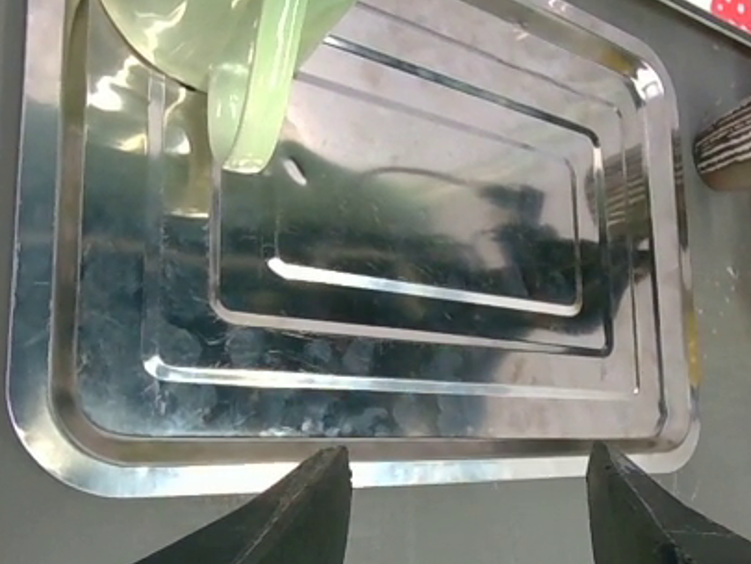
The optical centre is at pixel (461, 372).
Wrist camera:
In inches, what are the coordinates of the handle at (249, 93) in a camera-aligned frame (x right, y down, z forward) whose origin is the gripper's fingertip point?
(-2.7, -4.3, 3.3)
